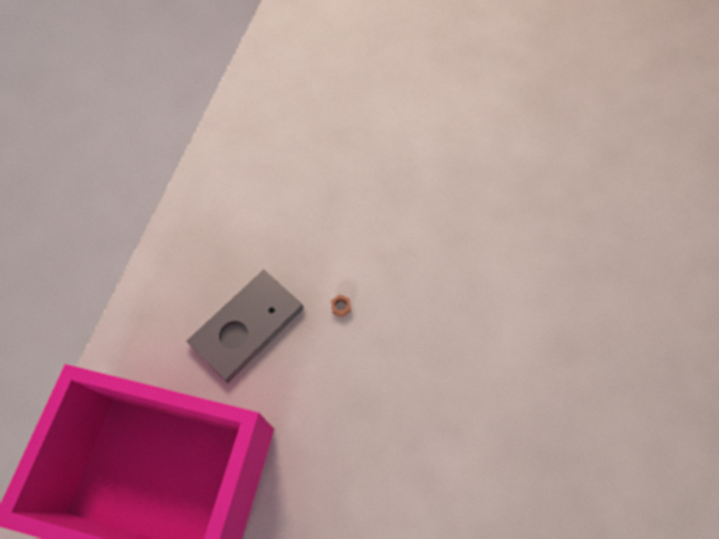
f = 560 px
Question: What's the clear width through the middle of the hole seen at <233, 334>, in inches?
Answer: 0.8 inches

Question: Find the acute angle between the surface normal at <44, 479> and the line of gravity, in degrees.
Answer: 90 degrees

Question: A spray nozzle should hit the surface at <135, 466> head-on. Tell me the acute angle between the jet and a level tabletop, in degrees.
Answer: 90 degrees

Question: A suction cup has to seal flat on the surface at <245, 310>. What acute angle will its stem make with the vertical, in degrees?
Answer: 0 degrees

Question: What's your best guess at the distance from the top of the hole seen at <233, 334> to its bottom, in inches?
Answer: 0.2 inches

